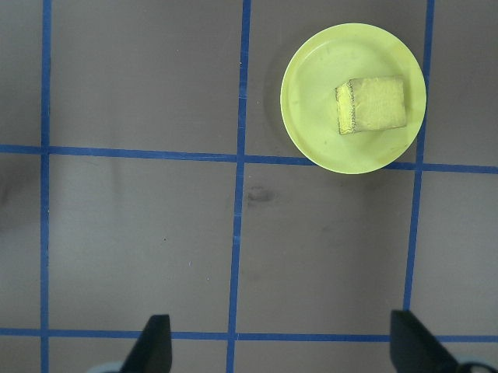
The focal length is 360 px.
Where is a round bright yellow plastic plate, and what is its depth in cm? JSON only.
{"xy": [350, 50], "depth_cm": 45.7}
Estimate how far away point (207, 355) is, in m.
0.48
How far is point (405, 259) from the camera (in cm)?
48.9
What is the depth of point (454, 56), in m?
0.47
